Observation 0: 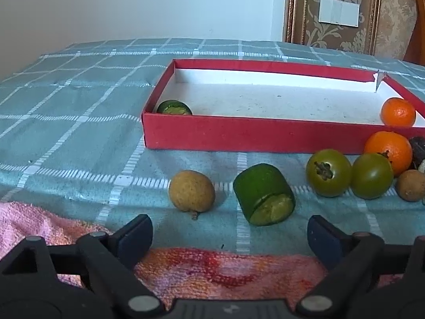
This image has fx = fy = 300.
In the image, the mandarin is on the right.
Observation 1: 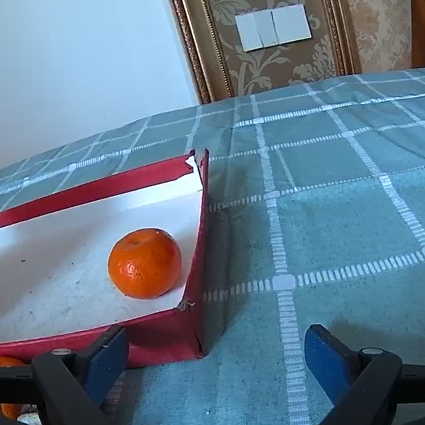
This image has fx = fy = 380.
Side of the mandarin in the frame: left.
